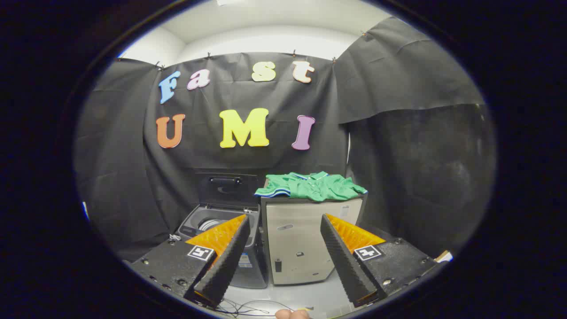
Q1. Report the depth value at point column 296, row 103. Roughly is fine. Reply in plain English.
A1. Looking through the camera, point column 296, row 103 is about 98 cm away.

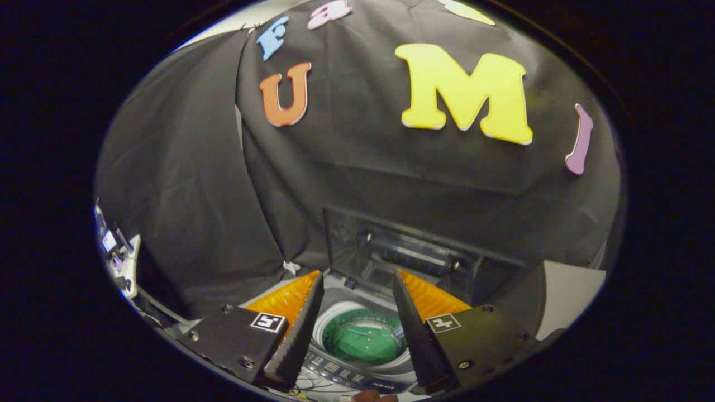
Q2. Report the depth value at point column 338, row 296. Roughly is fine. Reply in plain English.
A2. Looking through the camera, point column 338, row 296 is about 37 cm away.

